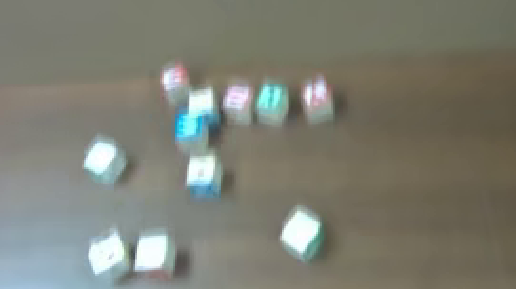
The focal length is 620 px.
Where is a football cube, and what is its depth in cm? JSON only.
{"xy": [157, 248], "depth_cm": 62.3}
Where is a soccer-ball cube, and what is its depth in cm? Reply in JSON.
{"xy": [202, 177], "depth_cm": 67.1}
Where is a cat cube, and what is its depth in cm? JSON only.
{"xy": [105, 158], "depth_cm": 69.9}
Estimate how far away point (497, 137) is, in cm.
70.0
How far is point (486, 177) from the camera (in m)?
0.671
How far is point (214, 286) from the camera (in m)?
0.627
